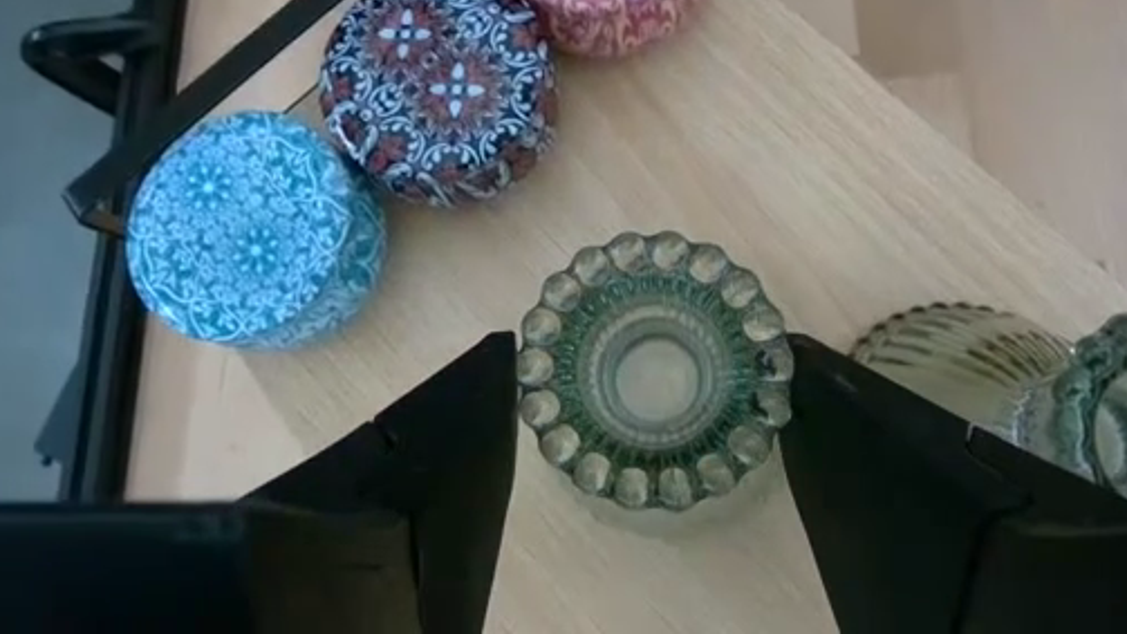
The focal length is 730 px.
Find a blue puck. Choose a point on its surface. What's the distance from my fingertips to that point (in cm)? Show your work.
Where the fingertips would meet: pixel (645, 365), depth: about 11.0 cm
Blue puck: pixel (256, 229), depth: about 18.4 cm
Ahead = object depth - fingertip depth = 18.4 - 11.0 = 7.4 cm
Right of the fingertips: about -9.2 cm
Down from the fingertips: about -2.1 cm
Distance = sqrt(ahead^2 + right^2 + down^2) = sqrt(7.4^2 + (-9.2)^2 + (-2.1)^2) = 12.0 cm
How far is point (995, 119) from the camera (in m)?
0.355
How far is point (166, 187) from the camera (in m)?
0.190
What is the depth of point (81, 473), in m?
0.347
